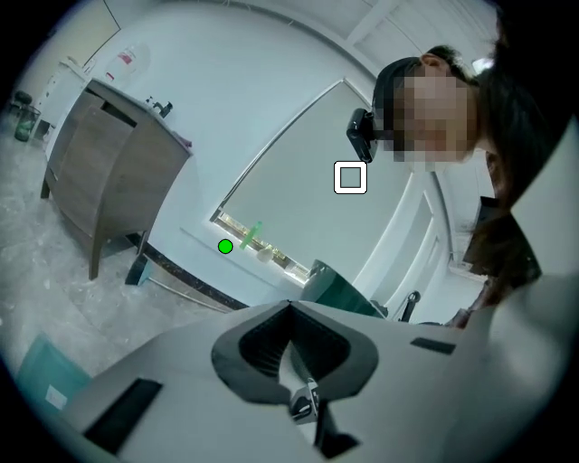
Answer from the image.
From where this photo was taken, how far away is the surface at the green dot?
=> 86.5 cm.
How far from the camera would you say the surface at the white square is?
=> 123.0 cm.
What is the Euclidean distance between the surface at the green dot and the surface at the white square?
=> 126.6 cm.
